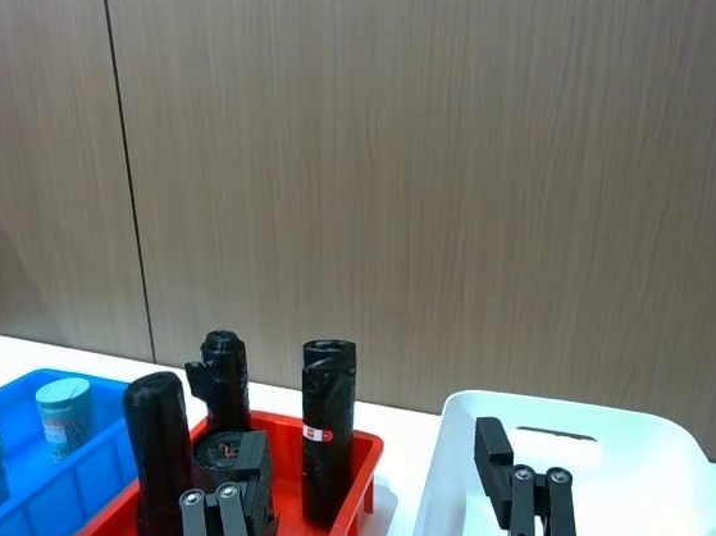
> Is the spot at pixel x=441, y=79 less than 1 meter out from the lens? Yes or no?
yes
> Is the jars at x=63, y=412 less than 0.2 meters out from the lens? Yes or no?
no
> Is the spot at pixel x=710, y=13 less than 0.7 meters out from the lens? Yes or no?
yes
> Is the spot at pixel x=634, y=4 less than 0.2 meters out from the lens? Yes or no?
no
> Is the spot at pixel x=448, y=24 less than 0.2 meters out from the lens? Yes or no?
no
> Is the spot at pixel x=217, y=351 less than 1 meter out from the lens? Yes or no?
yes
